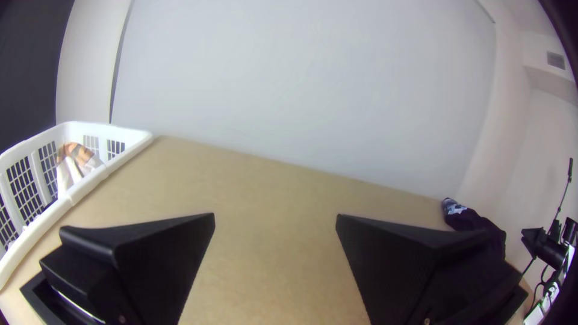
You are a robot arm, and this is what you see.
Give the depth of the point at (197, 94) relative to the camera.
About 671 millimeters from the camera.
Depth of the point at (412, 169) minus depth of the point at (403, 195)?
Something like 227 millimeters.
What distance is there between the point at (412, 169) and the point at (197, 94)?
About 929 millimeters apart.
